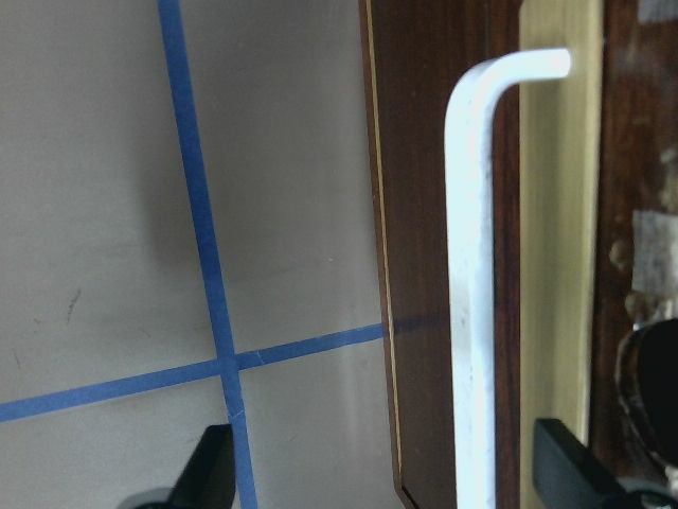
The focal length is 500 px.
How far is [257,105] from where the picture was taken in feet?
0.88

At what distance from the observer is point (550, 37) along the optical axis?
0.468 feet

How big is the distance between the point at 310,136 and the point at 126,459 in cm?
21.8

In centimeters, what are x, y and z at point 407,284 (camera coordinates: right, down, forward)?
(3.3, 1.7, 27.4)

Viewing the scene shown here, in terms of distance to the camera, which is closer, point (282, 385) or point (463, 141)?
point (463, 141)

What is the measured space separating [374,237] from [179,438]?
0.557 feet

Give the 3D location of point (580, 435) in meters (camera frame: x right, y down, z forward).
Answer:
(0.073, 0.057, 0.155)

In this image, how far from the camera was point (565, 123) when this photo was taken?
0.463ft

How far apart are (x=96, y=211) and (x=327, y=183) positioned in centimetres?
12.4

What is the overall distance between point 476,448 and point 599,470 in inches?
2.11

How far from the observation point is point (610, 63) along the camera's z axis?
0.13 metres

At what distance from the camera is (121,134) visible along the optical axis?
9.87 inches

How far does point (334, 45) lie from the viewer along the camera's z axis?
272 mm

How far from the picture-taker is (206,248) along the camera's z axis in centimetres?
27.6

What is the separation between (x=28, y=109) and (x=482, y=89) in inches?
8.50

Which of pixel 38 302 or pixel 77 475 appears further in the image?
pixel 77 475

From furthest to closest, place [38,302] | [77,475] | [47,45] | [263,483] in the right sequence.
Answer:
[263,483], [77,475], [38,302], [47,45]

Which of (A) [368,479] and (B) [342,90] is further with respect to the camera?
(A) [368,479]

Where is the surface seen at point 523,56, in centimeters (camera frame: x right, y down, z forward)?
(4.9, -5.5, 13.8)

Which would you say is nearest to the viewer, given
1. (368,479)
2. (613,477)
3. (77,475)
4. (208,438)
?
(613,477)

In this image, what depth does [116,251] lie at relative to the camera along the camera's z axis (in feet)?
0.86

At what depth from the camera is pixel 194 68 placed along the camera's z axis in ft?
0.83

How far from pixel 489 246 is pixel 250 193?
164 millimetres
